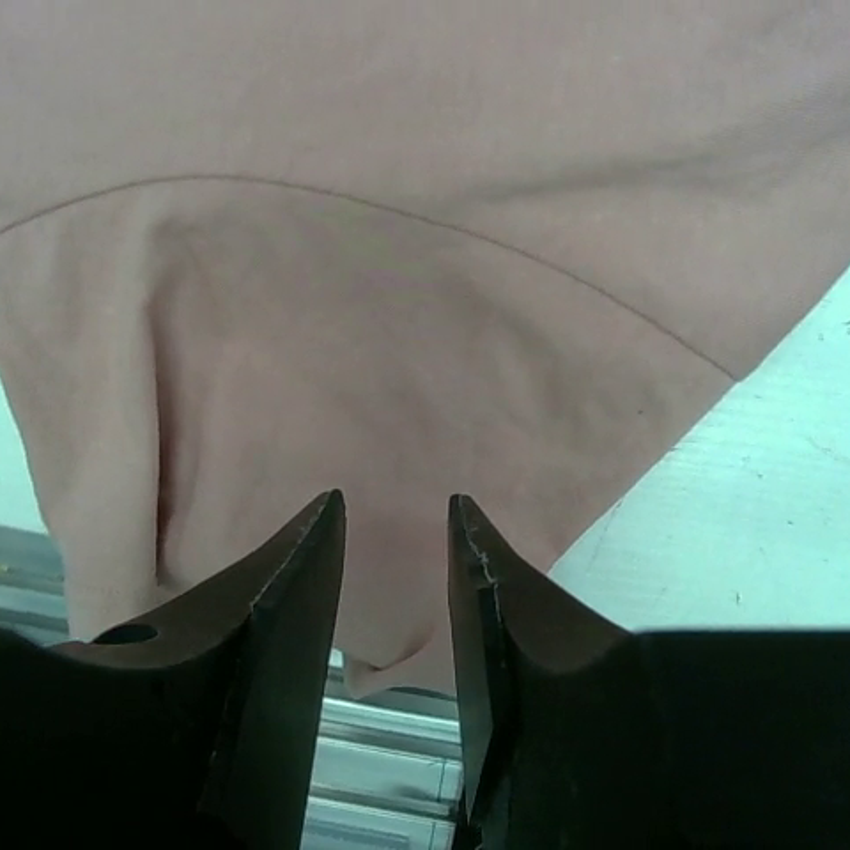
Question: What is the projected distance from the fingertips to the cloth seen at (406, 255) along the approach direction?
Answer: Looks like 0.073m.

